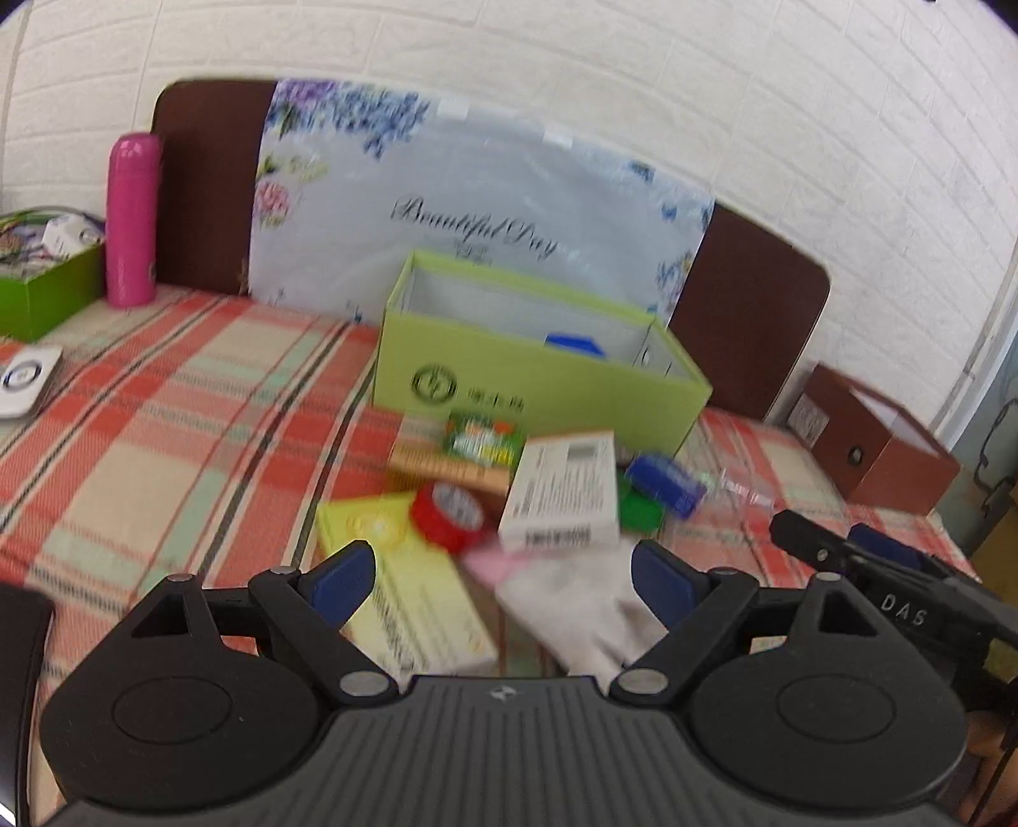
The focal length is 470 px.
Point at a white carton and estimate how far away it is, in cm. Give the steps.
Position in the image: (564, 498)
Endpoints: (509, 495), (616, 488)
Size in pixels = √((616 - 509)² + (495 - 488)²) = 107 px
Actual size ≈ 6.6 cm
Depth = focal length × actual size / size in pixels = 470 × 6.6 / 107 = 29.0 cm
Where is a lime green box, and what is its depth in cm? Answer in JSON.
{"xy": [464, 328], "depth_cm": 33.7}
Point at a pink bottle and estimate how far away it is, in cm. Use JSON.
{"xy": [132, 187], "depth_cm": 32.8}
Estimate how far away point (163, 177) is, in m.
0.383
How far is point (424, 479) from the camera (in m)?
0.297
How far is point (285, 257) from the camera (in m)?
0.454
